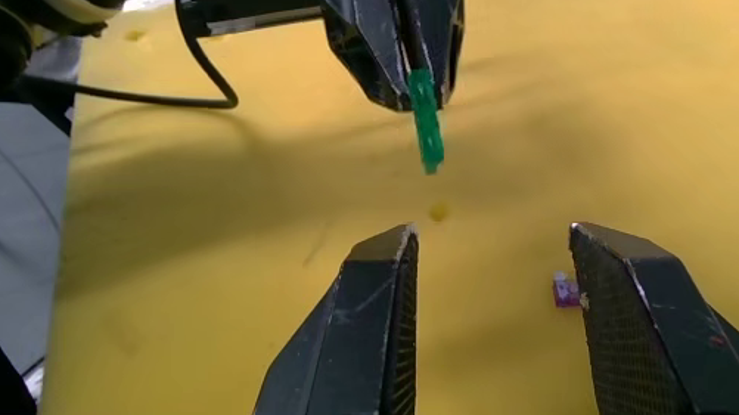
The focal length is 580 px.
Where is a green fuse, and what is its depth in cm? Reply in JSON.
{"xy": [419, 80], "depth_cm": 11.2}
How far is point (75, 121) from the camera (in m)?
0.345
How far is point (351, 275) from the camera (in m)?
0.076
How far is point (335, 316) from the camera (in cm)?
7.0
